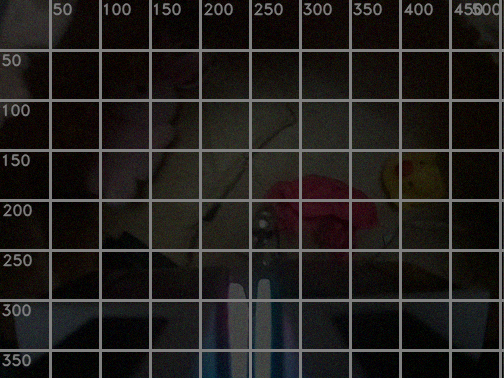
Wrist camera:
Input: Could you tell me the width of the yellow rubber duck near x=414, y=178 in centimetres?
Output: 2.7 centimeters
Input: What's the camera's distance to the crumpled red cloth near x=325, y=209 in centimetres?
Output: 11.7 centimeters
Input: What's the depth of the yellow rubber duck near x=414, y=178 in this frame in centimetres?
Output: 12.5 centimeters
